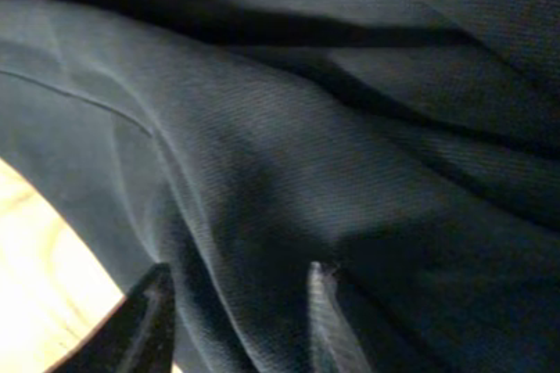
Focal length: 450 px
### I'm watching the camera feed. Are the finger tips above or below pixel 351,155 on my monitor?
In the picture, the finger tips are below pixel 351,155.

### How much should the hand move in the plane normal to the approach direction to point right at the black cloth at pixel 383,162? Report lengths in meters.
Move 0.029 m right and 0.027 m up.

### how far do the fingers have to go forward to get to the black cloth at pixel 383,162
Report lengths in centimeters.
It's 1.0 cm.

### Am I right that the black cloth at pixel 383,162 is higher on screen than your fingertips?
Yes.

